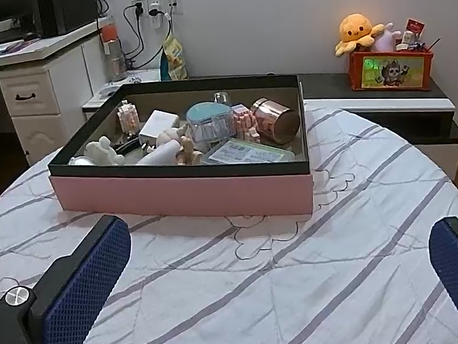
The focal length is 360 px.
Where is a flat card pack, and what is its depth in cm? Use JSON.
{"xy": [253, 153], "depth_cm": 38.0}
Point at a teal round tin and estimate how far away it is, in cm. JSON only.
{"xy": [210, 123], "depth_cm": 40.1}
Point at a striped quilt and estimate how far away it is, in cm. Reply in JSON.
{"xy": [261, 302], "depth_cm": 25.0}
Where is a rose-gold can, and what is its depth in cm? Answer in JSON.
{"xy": [277, 120], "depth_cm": 43.3}
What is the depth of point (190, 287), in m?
0.264
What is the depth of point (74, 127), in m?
1.277
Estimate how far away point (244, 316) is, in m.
0.237
